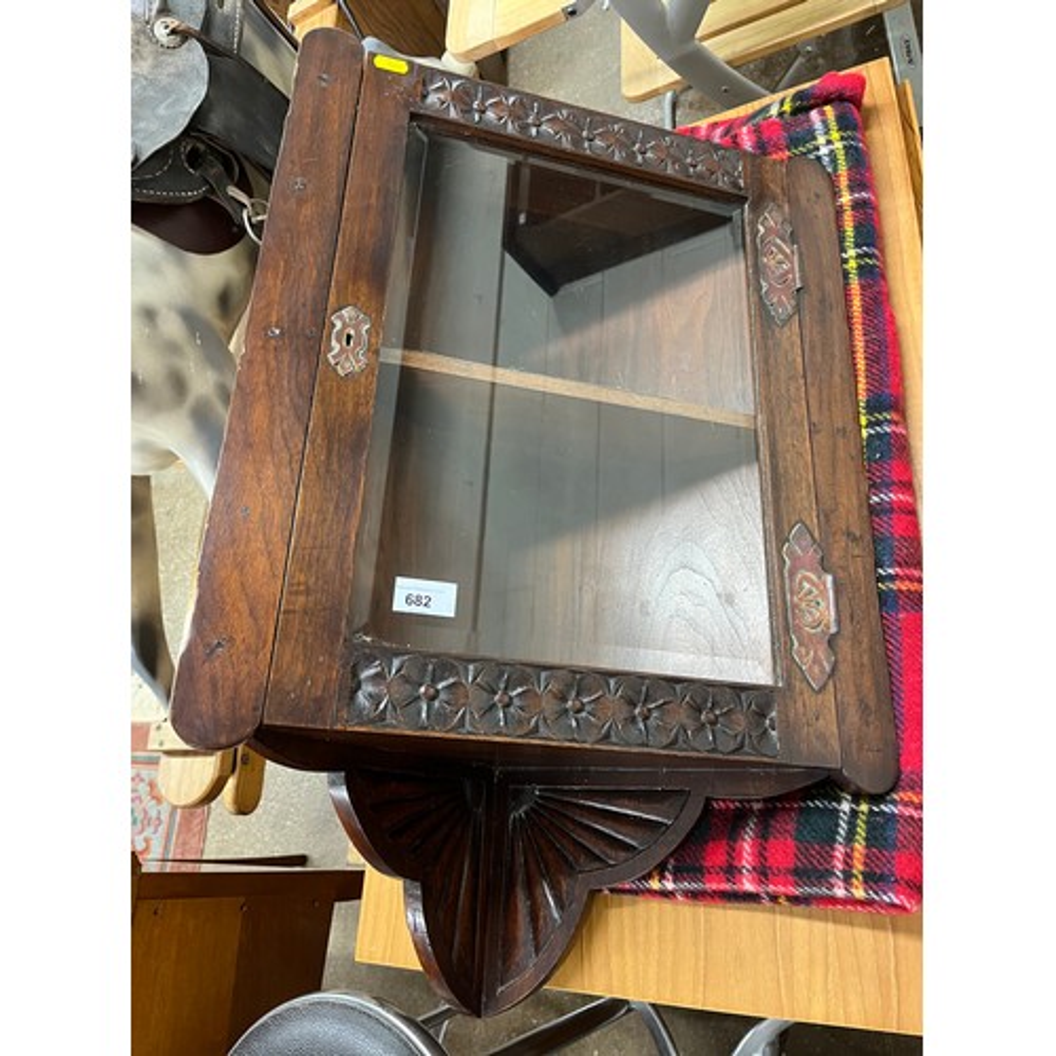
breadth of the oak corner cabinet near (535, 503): 0.54 m.
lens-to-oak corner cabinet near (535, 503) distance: 1.23 m.
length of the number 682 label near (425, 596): 0.05 m.
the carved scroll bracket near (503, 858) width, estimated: 0.28 m.
